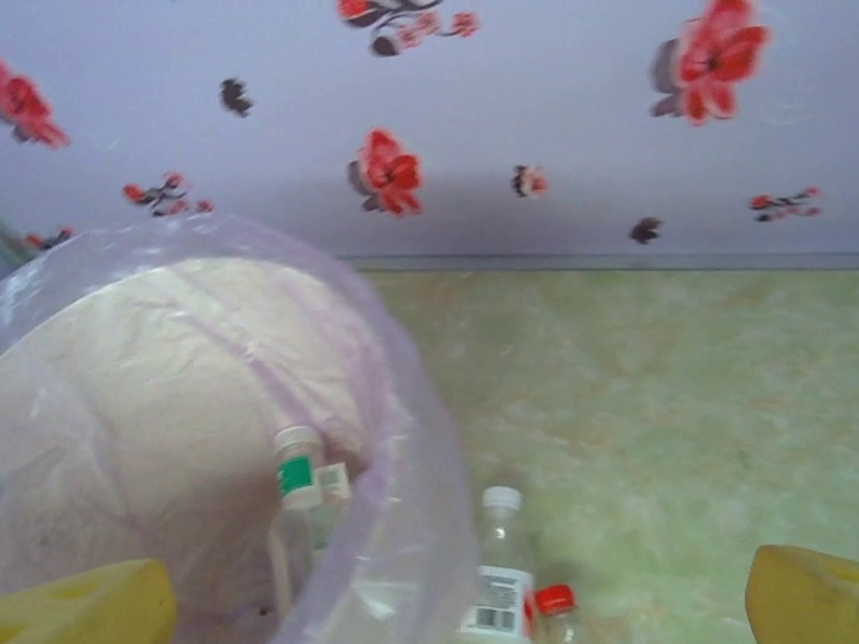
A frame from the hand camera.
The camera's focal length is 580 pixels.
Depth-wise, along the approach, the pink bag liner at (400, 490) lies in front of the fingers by 11.4 cm.
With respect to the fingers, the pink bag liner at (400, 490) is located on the left.
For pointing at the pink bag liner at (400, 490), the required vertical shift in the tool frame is down.
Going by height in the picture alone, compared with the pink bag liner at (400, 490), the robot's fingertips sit lower.
